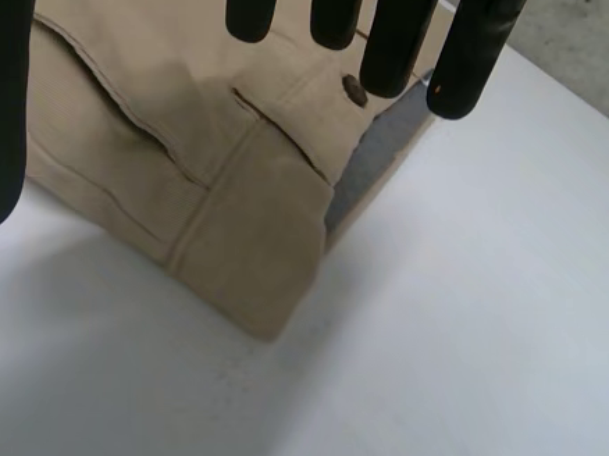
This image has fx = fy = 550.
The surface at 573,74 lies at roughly 59.2 centimeters from the camera.
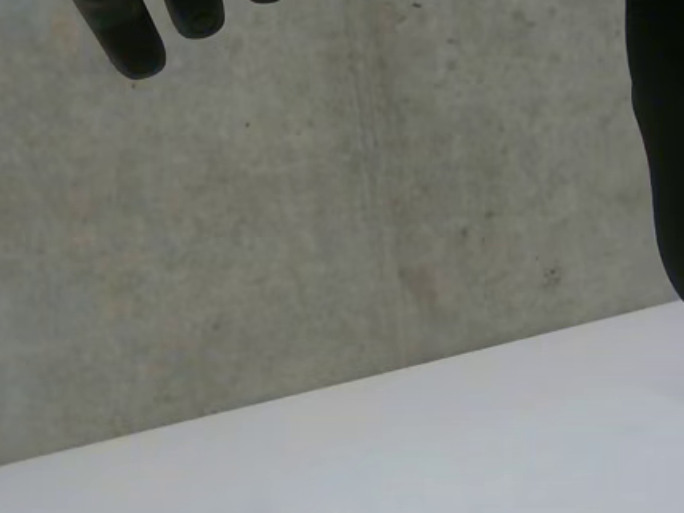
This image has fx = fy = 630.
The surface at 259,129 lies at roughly 69.3 centimeters from the camera.
